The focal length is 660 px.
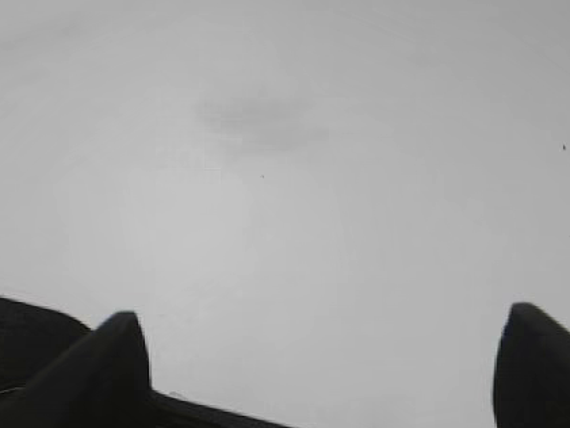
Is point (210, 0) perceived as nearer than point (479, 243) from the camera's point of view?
No

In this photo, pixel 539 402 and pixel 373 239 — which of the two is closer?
pixel 539 402

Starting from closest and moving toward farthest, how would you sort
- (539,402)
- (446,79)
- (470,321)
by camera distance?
(539,402), (470,321), (446,79)

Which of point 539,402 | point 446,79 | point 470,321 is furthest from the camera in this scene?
point 446,79

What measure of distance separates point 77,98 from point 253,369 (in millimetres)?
159

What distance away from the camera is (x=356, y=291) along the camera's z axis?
0.988 ft

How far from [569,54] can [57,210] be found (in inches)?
10.22

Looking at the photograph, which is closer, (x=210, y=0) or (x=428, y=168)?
(x=428, y=168)

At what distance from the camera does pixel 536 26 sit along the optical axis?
33.0cm

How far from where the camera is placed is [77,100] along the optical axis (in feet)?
1.105

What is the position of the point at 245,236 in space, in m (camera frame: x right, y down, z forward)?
(-0.018, 0.010, 0.312)

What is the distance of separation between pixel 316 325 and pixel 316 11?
0.160 metres

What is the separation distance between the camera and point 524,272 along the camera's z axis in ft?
0.976

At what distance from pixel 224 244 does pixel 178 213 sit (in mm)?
27

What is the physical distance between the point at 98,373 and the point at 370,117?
245 millimetres

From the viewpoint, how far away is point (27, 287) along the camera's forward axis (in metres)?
0.313

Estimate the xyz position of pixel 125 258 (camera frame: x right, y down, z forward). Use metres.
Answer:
(-0.073, 0.020, 0.313)

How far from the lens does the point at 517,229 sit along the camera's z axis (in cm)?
30.3

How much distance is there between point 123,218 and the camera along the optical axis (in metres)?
0.319

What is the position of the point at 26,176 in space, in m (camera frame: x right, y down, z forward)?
(-0.122, -0.018, 0.328)

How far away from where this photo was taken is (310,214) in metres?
0.313

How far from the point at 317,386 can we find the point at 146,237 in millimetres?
105

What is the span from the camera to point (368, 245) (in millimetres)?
307
